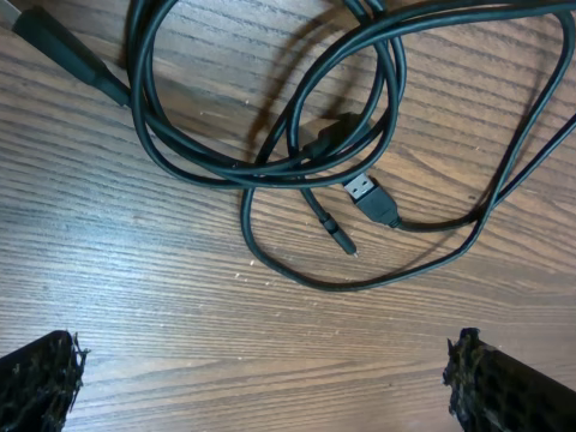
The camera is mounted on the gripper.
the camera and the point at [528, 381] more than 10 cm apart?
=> No.
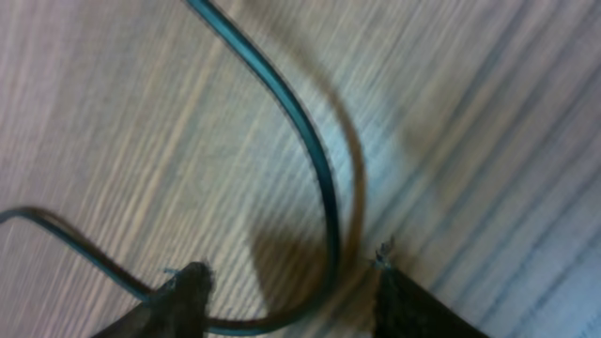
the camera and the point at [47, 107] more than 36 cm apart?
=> No.
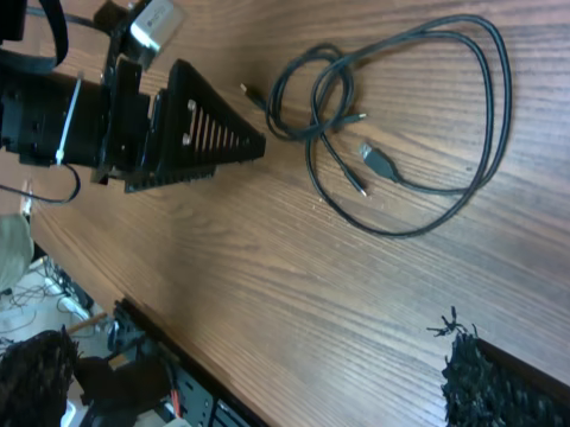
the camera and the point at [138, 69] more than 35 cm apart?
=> No.
